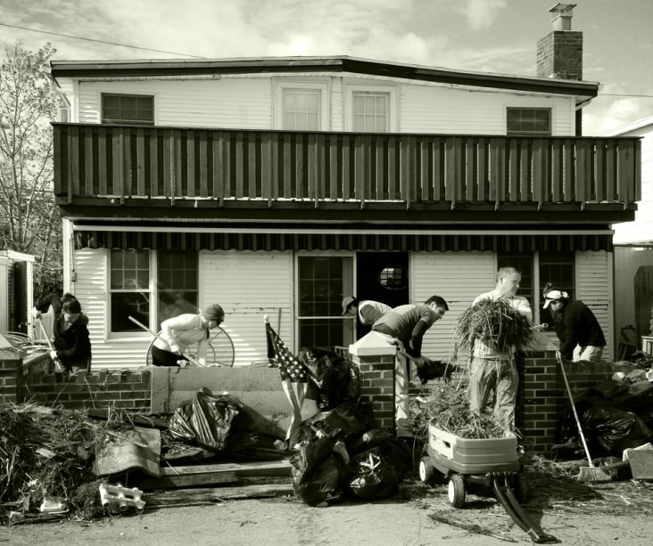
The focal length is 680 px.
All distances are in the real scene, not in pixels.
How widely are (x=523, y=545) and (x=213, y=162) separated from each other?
809 cm

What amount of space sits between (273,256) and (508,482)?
7319mm

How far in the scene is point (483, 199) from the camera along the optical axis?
11.7 metres

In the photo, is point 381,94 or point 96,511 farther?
point 381,94

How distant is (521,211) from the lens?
11836mm

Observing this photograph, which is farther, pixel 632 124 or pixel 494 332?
pixel 632 124

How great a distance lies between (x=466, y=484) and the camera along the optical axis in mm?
5476

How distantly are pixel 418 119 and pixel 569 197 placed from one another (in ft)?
10.3

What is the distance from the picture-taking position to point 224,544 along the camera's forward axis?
4.73 m

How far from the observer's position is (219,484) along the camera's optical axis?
589 cm

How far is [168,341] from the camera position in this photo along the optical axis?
7697 millimetres

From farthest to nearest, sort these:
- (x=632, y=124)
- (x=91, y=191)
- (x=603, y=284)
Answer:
(x=632, y=124) > (x=603, y=284) > (x=91, y=191)

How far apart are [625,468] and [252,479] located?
11.1 ft

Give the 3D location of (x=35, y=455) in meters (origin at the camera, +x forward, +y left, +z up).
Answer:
(5.51, 2.37, -1.49)

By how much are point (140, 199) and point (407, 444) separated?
6459mm

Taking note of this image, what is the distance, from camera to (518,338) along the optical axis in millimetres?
6320

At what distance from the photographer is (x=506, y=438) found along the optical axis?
17.5 ft

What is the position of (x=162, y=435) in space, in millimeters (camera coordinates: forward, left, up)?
(6327, 1531, -1526)

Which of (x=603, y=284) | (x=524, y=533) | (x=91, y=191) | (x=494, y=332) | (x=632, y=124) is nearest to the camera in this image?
(x=524, y=533)

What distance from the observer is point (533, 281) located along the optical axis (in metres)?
12.7

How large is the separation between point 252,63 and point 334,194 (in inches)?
116

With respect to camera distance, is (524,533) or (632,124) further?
(632,124)

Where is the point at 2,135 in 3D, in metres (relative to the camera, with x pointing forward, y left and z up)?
(23.79, 11.44, 4.85)
